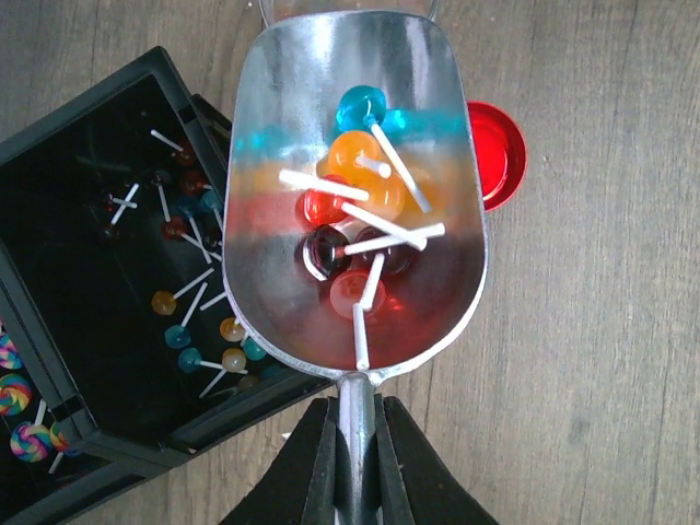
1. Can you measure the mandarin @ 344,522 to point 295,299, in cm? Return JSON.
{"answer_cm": null}
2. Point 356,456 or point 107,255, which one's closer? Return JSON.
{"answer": "point 356,456"}
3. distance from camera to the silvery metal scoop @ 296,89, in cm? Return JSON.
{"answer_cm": 12.0}
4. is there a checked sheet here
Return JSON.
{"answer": false}
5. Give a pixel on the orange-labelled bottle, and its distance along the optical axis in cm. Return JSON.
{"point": null, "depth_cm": null}
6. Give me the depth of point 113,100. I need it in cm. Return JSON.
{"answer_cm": 19.5}
